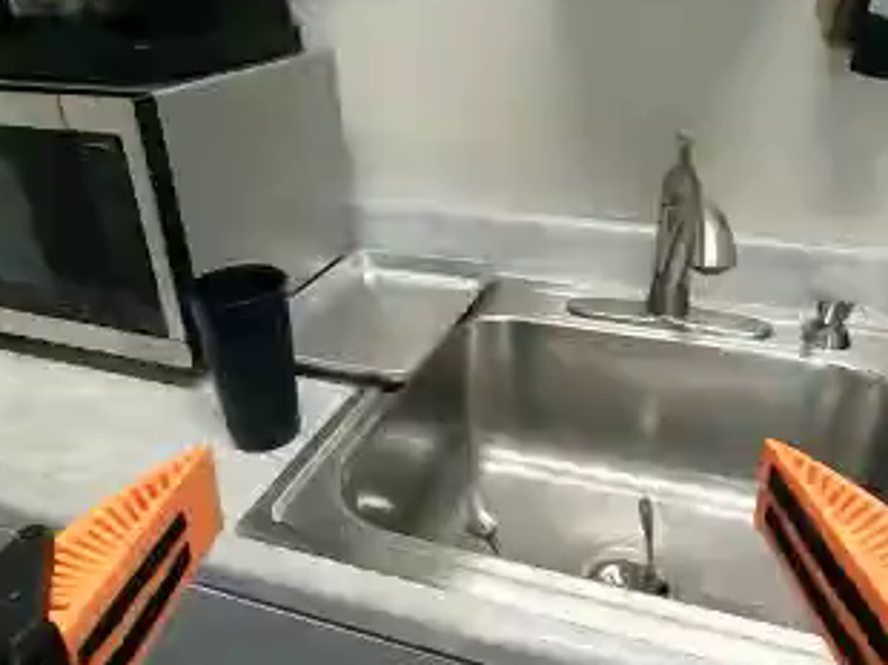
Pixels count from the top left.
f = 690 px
**Check whether the width of the cup @ column 242, row 305 is under 0.043 m. Yes or no?**
No

**Next: overall length of the cup @ column 242, row 305.**
Around 0.178 m long.

**So how far away from us is the faucet @ column 700, row 242 in this picture?**
Close to 0.664 m.

